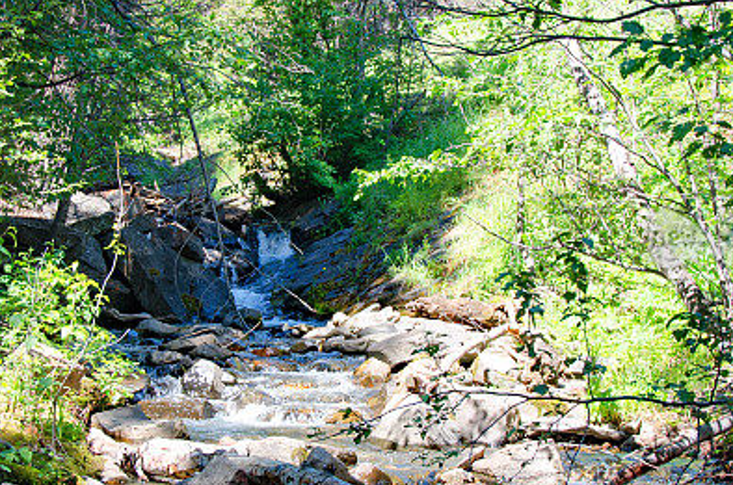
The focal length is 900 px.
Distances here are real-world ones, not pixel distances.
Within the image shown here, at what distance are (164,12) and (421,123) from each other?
14000 millimetres

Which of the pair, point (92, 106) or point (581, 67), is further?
point (92, 106)

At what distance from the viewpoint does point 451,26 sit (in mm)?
11982

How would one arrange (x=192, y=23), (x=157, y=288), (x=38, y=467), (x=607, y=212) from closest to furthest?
(x=38, y=467)
(x=192, y=23)
(x=607, y=212)
(x=157, y=288)

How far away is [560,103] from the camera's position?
29.1 feet

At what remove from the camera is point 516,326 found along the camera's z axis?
11966 millimetres

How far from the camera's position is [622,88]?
8.02 meters

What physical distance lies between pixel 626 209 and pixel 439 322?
5250 millimetres

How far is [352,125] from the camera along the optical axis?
20938 millimetres

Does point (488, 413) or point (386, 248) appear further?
point (386, 248)

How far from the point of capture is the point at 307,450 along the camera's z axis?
27.1 ft

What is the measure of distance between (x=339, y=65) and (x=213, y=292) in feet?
23.9

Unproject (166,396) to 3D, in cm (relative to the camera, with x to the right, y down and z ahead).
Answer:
(-247, 190, 1089)

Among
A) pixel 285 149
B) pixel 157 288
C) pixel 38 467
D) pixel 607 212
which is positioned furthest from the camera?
pixel 285 149

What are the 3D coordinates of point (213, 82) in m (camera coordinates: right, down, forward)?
(-1.38, -1.43, 7.95)

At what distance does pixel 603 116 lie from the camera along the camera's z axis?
794 centimetres

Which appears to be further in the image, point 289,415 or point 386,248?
point 386,248

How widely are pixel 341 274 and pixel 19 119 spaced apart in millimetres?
9862

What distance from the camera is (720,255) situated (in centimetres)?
693

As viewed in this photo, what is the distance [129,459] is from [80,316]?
1.64 m

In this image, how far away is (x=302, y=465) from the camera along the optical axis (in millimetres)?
6984

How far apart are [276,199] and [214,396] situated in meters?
11.9

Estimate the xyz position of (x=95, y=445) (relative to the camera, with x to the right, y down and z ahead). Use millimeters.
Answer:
(-2594, 1939, 8439)
